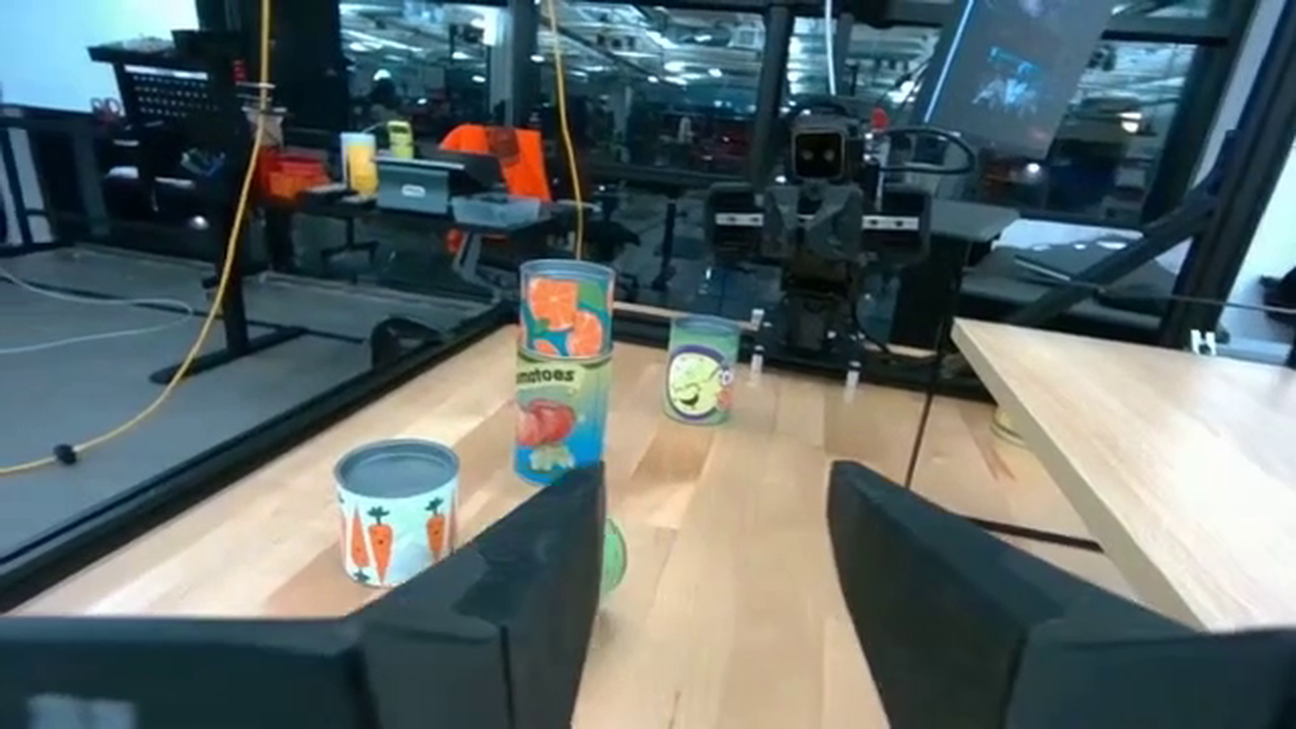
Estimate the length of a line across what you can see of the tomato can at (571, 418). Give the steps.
Real span ≈ 6.2 cm
Endpoints: (516, 416), (603, 420)
Span in the image = √((603 - 516)² + (420 - 416)²) = 87 px
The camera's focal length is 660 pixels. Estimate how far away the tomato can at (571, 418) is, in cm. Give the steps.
Distance = focal length × real span / span in the image = 660 × 6.2 / 87 = 47.0 cm
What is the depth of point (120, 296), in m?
3.408
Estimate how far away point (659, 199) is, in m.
3.498
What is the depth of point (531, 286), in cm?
43.0
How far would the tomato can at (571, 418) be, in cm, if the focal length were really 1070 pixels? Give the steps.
Distance = focal length × real span / span in the image = 1070 × 6.2 / 87 = 76.3 cm
